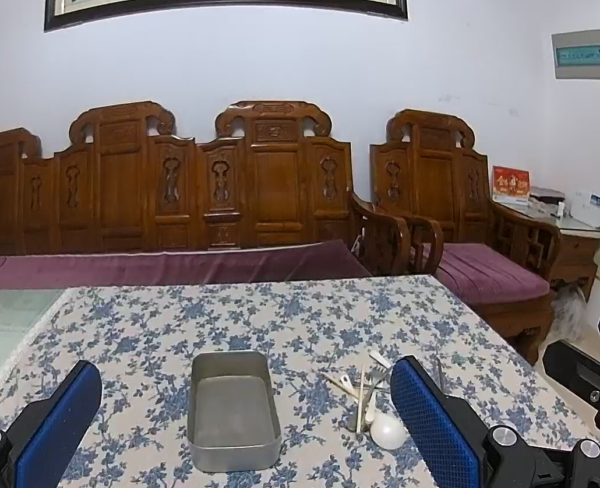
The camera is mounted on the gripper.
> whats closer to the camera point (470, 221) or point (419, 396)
point (419, 396)
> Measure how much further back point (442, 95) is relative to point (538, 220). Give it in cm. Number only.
26
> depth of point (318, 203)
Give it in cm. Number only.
162
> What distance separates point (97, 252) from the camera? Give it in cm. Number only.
145
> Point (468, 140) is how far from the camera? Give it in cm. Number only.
171
